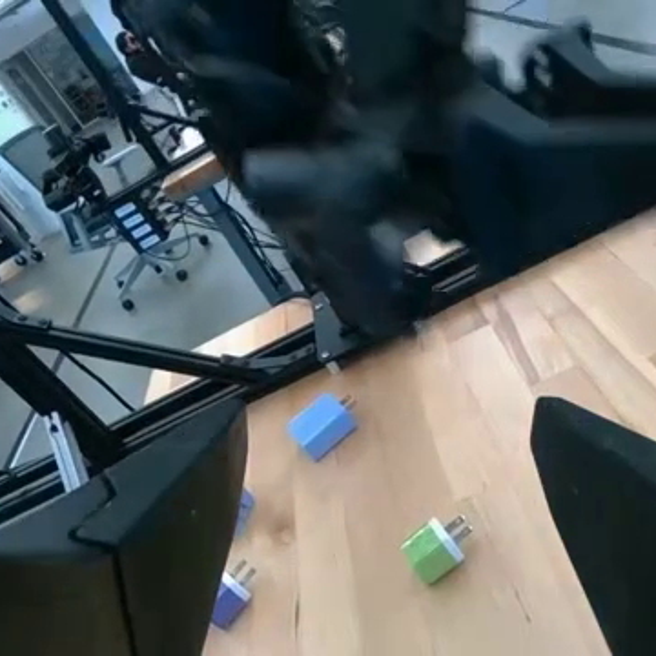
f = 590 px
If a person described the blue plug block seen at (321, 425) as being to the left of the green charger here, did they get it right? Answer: yes
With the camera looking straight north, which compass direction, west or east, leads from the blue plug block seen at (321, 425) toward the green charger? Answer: east
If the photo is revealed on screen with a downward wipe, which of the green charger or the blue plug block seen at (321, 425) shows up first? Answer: the blue plug block
